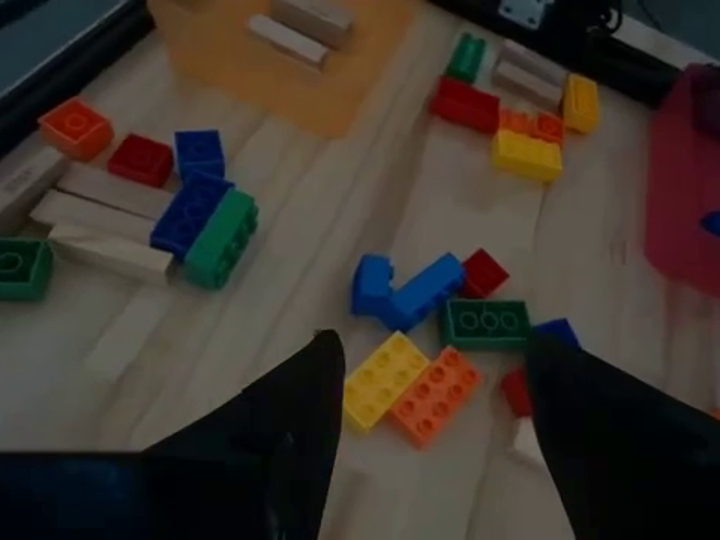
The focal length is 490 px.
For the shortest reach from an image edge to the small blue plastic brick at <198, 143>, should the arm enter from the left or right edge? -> left
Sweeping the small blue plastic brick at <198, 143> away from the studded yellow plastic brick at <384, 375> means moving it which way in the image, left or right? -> left
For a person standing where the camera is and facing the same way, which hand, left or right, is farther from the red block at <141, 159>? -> right
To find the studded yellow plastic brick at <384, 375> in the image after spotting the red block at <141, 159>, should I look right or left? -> right
